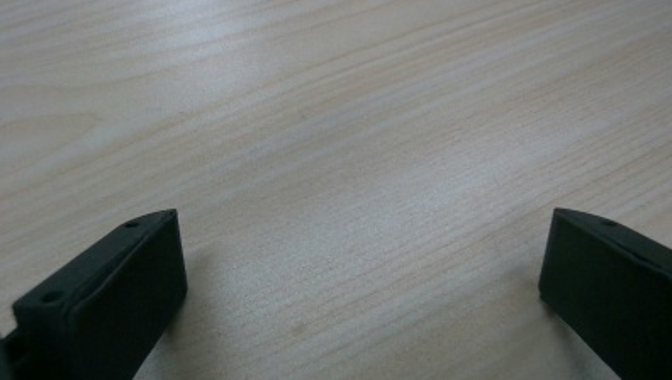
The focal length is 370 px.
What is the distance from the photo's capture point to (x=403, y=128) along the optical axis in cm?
14.1

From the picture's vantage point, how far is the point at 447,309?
0.109 metres

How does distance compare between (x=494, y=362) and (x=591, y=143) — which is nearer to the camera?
(x=494, y=362)

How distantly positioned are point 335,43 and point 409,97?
0.043m

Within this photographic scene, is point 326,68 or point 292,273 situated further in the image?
point 326,68

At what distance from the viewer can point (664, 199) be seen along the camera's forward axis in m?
0.128

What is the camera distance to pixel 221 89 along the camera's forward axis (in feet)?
0.482

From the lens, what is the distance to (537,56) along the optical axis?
161 mm

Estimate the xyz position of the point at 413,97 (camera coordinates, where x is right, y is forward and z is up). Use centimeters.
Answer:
(3.1, 14.8, 3.7)

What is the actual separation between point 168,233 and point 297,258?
0.042m

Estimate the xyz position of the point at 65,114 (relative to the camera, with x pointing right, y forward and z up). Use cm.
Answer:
(-10.4, 14.0, 2.9)

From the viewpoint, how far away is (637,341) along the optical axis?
0.206 ft

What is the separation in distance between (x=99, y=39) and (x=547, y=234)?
19.5 centimetres

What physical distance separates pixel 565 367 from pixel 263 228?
9.7 cm

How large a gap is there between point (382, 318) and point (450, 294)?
0.022 metres

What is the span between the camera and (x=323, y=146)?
0.445 feet

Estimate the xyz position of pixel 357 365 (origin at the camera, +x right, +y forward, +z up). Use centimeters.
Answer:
(0.6, 10.0, -4.8)

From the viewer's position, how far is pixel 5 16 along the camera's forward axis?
0.161 m

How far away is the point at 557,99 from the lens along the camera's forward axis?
149 mm

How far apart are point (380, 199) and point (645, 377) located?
79 millimetres
